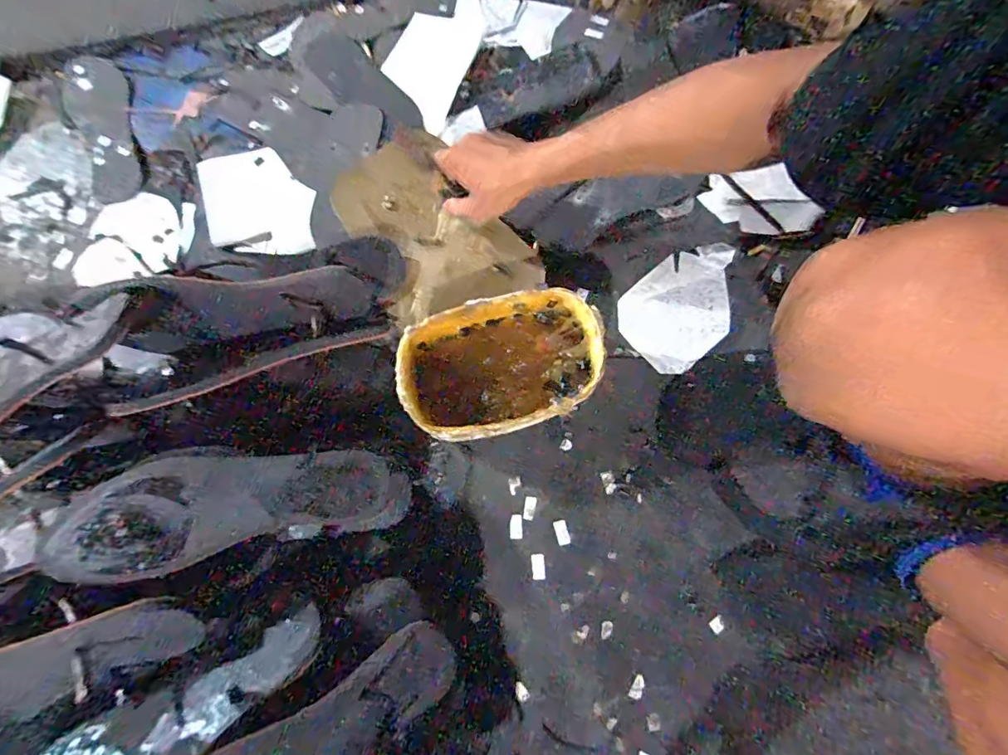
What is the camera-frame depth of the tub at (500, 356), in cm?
49.8
